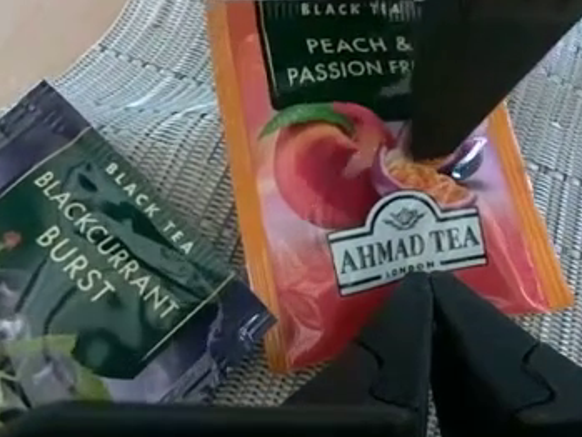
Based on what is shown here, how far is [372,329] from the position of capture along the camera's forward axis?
0.078 metres

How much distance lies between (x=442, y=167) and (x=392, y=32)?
3.3 cm

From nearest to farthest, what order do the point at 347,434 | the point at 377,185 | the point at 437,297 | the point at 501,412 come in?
the point at 347,434
the point at 501,412
the point at 437,297
the point at 377,185

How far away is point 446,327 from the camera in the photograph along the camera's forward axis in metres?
0.079

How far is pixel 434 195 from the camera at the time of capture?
0.114 meters

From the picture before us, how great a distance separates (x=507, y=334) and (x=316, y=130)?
6.1 centimetres

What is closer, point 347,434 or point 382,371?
point 347,434

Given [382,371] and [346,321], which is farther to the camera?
[346,321]

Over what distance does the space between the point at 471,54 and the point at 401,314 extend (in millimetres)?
49

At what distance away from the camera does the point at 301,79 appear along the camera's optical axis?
0.118 metres

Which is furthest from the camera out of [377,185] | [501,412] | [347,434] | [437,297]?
[377,185]

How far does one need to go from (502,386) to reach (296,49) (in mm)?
85

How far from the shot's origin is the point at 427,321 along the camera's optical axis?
82 mm

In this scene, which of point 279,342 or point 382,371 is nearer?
point 382,371

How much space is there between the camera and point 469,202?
0.114m

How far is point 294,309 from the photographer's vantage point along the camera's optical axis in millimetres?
109

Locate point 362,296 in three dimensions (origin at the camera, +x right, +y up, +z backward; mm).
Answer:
(15, -16, -110)

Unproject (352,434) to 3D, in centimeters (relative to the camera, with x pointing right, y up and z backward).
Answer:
(0.4, -1.4, -3.5)

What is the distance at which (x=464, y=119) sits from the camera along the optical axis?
0.106 meters

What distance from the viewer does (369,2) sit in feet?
0.399

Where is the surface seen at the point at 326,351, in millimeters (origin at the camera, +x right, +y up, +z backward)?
(7, -26, -108)

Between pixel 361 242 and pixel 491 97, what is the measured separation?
0.039 meters

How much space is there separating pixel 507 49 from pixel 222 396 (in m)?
0.083
